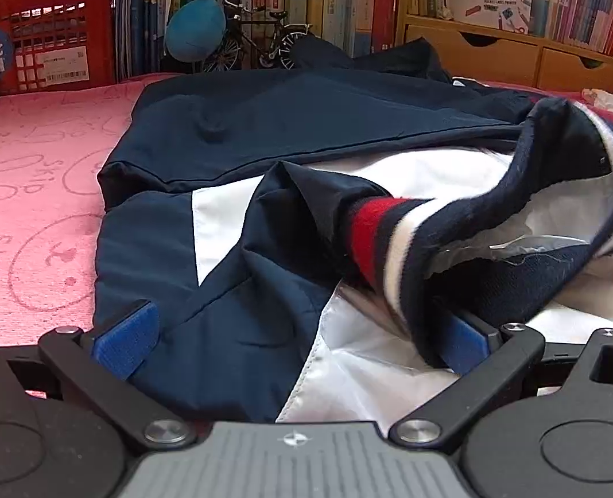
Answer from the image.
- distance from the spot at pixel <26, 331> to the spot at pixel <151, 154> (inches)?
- 5.0 inches
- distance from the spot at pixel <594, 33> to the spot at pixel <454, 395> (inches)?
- 31.9 inches
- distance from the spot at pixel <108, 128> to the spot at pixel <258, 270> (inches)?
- 10.1 inches
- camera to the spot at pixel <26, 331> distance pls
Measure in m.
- About 0.147 meters.
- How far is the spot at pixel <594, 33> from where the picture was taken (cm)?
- About 57.1 centimeters from the camera.
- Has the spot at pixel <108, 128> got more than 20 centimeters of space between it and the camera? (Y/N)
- Y
